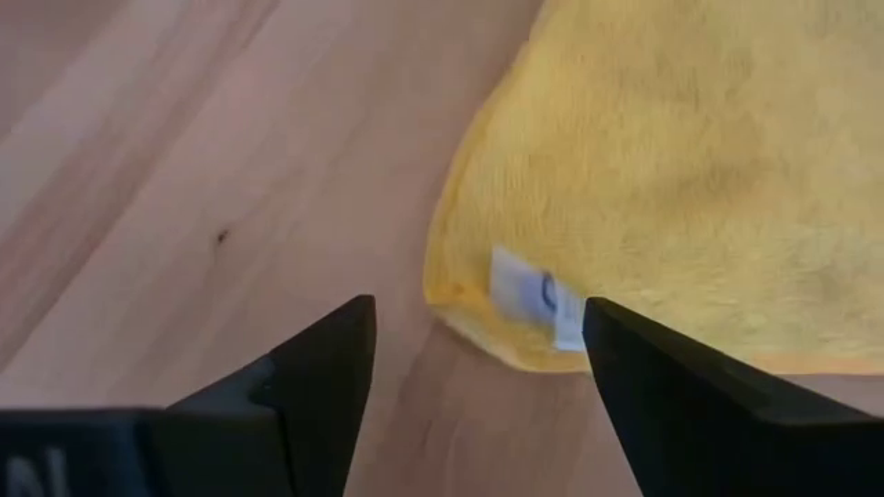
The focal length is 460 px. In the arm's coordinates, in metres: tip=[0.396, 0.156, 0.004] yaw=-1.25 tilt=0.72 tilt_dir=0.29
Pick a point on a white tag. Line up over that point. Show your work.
White tag: at (532, 298)
Spot straight below the gripper: (480, 334)
Offset right in the picture ≈ 0.014 m
Offset up in the picture ≈ 0.009 m
Picture right, in the arm's axes = (cos(yaw), sin(yaw)) = (cos(-1.25), sin(-1.25)) = (0.315, -0.949)
Picture up, in the arm's axes = (-sin(yaw), cos(yaw)) = (0.949, 0.315)
Move = offset right · picture right + offset up · picture up = 0.014 · (0.315, -0.949) + 0.009 · (0.949, 0.315) = (0.013, -0.010) m
New position = tip + move = (0.396, 0.156) + (0.013, -0.010) = (0.409, 0.146) m
Length of the move = √(0.013² + (-0.010)²) = 0.016 m
Lined up already (within 0.02 m)? 0.016 < 0.02, so yes
